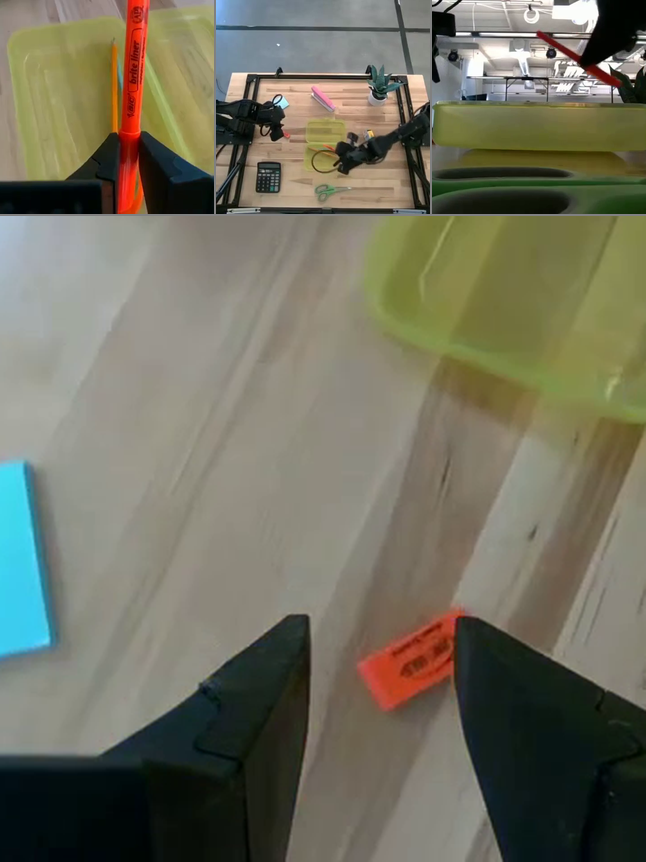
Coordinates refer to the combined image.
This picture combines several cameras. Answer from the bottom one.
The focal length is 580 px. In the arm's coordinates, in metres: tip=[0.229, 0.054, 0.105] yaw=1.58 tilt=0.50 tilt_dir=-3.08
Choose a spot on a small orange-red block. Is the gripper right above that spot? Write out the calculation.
Small orange-red block: at (410, 658)
Going straight down, the gripper lands at: (377, 638)
Gap right in the picture ≈ 0.013 m
Gap up in the picture ≈ -0.007 m
Picture right, in the arm's axes = (cos(yaw), sin(yaw)) = (cos(1.58), sin(1.58)) = (-0.009, 1.000)
Picture up, in the arm's axes = (-sin(yaw), cos(yaw)) = (-1.000, -0.009)
Move = gap right * picture right + gap up * picture up = 0.013 * (-0.009, 1.000) + (-0.007) * (-1.000, -0.009) = (0.007, 0.013) m
Goal = tip + move = (0.229, 0.054) + (0.007, 0.013) = (0.236, 0.067) m
Distance to move = sqrt(0.007^2 + 0.013^2) = 0.015 m
Lined up (within 0.02 m)? 0.015 < 0.02, so yes
